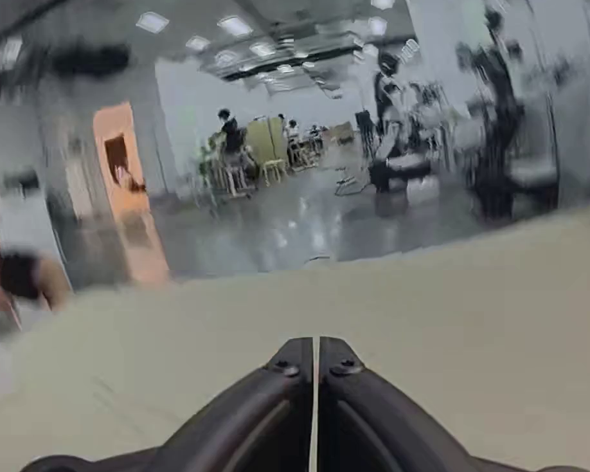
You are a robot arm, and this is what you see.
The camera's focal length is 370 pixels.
point-to-point distance pixel (215, 50)–pixel (162, 327) (metres) = 6.59
pixel (425, 123) depth from viewpoint (metres) = 3.68
d(pixel (128, 105), pixel (44, 125)) (metres) = 1.80
sensor-to-pixel (128, 105) distance (metres) = 6.22
pixel (216, 308) or pixel (589, 413) farther away = pixel (216, 308)
pixel (162, 327) z-depth (metres) = 0.79
